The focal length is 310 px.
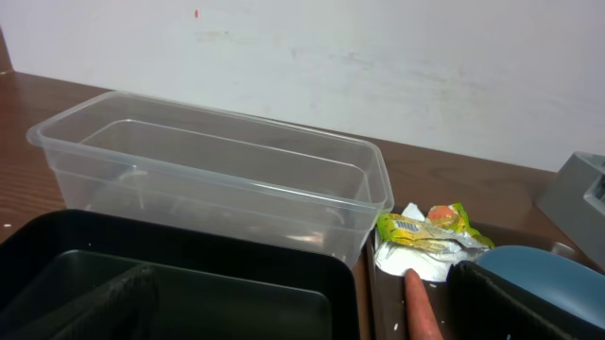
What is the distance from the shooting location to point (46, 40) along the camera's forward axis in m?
0.560

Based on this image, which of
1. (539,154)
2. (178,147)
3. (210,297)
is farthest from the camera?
(539,154)

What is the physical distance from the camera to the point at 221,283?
27.5 cm

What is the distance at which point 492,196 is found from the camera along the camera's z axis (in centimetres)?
51.3

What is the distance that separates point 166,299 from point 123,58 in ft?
1.656

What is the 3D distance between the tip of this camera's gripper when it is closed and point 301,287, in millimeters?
205

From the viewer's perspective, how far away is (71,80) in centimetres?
59.4

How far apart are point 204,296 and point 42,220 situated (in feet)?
0.483

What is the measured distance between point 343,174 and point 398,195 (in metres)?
0.132

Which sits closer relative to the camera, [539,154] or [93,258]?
[93,258]

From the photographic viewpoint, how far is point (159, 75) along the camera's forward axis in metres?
0.585

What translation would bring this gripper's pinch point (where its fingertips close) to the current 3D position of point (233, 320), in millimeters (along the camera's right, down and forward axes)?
(-58, 89, 153)

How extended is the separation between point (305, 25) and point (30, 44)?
0.513 metres

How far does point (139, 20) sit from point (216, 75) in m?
0.156

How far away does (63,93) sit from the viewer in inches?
21.28

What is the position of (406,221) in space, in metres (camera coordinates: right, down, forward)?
(0.120, 0.060, 0.363)

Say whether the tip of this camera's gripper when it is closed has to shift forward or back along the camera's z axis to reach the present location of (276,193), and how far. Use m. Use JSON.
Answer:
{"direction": "forward", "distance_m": 0.156}

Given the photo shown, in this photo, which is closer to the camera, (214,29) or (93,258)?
(93,258)

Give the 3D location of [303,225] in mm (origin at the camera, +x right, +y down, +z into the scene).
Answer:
(-1, 48, 271)

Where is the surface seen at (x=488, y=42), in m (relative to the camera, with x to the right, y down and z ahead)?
(0.322, -0.226, 0.534)

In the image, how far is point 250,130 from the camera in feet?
1.198

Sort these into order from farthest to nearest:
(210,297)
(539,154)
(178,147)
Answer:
(539,154) > (178,147) > (210,297)

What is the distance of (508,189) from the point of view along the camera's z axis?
1.797 ft

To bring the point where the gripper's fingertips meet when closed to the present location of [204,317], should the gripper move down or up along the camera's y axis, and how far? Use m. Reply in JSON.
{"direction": "down", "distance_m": 0.085}

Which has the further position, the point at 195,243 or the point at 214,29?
the point at 214,29

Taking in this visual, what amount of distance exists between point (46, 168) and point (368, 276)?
1.303 feet

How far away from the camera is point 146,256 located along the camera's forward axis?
278 mm
